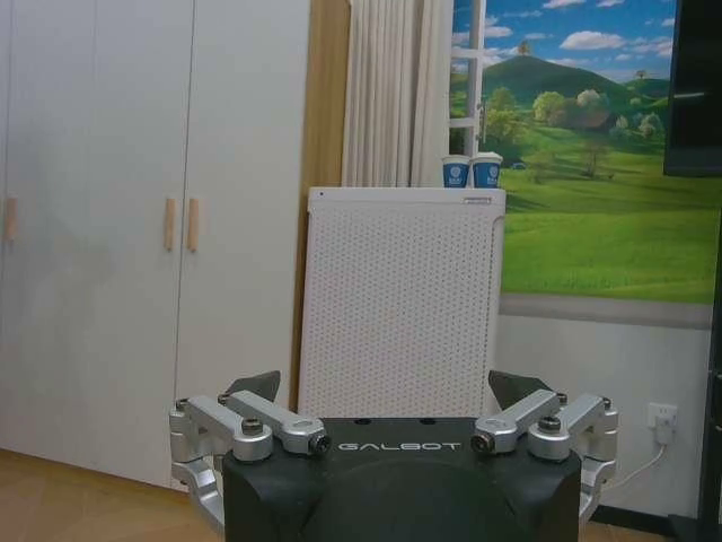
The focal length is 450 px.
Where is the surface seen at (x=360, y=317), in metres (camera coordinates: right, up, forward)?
(-0.004, -0.110, 1.261)

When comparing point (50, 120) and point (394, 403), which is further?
point (50, 120)

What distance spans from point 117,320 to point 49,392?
0.403m

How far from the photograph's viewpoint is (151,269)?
1433mm

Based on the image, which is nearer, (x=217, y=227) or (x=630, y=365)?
(x=217, y=227)

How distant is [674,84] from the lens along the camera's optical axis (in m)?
1.242

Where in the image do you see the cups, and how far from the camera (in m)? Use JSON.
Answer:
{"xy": [487, 172], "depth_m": 1.266}

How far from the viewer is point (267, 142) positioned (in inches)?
51.64

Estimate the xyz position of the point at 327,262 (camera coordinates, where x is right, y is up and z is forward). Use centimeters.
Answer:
(-9.9, 4.7, 128.6)

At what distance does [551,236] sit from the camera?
1559 mm

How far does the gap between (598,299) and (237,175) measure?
1260 mm

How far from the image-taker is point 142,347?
1.448 m

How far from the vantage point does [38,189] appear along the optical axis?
1.559 meters

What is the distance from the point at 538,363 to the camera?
5.180 ft

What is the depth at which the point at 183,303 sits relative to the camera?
1402 millimetres

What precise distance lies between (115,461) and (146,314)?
1.686 feet

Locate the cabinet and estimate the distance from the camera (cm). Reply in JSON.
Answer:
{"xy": [401, 299], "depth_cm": 122.7}

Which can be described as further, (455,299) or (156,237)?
(156,237)

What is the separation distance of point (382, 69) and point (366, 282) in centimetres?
82.2
